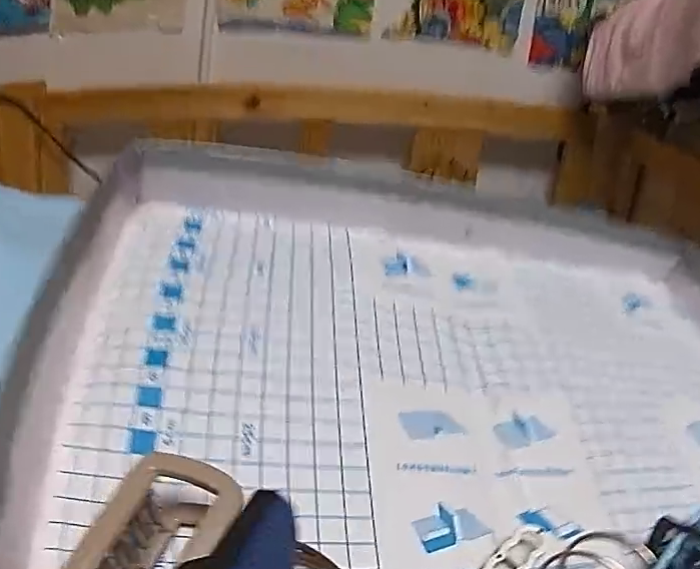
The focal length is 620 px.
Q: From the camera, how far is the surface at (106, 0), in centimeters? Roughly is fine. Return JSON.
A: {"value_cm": 93}
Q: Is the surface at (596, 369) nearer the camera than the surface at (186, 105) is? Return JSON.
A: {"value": true}
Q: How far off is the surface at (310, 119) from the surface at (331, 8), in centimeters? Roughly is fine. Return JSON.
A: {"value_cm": 19}
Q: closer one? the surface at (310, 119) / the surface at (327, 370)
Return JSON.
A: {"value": "surface at (327, 370)"}
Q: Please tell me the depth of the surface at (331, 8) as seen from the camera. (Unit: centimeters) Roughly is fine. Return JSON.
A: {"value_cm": 97}
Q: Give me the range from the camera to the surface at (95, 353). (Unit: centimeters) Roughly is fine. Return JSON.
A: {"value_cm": 23}
